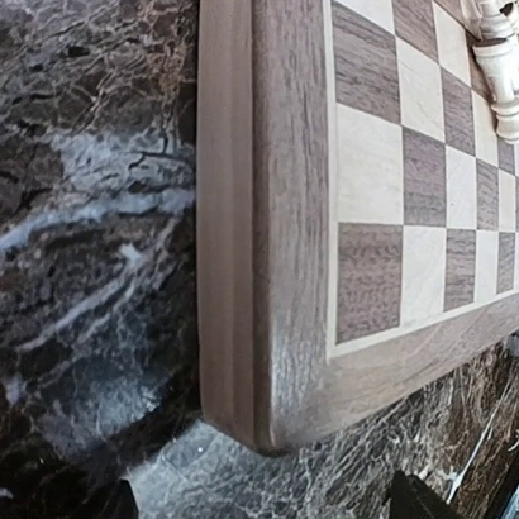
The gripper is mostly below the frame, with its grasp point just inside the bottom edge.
Are the gripper fingertips closer than 29 mm to the board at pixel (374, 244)?
Options: Yes | No
Answer: No
